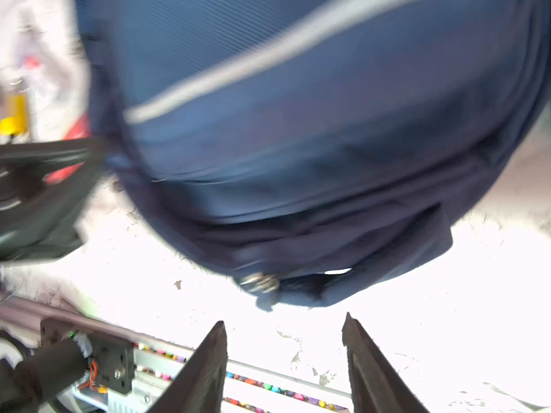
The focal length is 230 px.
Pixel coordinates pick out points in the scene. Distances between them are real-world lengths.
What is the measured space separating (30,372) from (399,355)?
1.375 ft

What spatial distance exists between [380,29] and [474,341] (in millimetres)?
225

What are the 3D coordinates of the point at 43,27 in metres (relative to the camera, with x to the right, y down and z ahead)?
(-0.348, -0.253, 0.359)

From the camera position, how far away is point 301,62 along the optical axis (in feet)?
0.365

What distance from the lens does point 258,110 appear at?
0.121m

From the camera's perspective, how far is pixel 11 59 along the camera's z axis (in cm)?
39.7

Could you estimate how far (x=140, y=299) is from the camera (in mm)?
326

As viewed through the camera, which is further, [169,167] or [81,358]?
[81,358]

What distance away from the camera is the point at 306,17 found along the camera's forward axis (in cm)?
10.7

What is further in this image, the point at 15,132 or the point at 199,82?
the point at 15,132

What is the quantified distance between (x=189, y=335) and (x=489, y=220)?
32.9cm

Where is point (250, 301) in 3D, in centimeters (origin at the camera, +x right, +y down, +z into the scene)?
(-2.7, 9.7, 26.0)

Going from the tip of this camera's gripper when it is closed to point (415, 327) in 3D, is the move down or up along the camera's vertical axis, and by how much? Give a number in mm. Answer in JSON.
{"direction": "down", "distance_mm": 49}

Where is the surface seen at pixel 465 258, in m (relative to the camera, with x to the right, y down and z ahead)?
(0.152, 0.039, 0.181)

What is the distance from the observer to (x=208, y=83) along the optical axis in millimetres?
129

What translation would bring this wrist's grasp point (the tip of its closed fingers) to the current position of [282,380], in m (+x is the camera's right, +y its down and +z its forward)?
(0.005, 0.127, 0.159)

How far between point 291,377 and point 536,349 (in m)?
0.208

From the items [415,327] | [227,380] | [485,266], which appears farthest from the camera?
[227,380]

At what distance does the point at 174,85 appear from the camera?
0.460 feet

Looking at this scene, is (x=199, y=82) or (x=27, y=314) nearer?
(x=199, y=82)

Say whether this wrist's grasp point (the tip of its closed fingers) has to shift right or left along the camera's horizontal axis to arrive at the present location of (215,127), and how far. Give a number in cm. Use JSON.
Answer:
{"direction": "left", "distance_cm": 3.7}

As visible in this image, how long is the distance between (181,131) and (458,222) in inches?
8.39

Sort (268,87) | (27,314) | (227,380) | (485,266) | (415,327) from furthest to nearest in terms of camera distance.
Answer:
(27,314) → (227,380) → (415,327) → (485,266) → (268,87)

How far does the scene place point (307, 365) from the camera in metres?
0.240

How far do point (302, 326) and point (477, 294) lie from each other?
15.3cm

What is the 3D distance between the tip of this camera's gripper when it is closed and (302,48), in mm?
121

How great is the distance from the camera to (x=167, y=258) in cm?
30.1
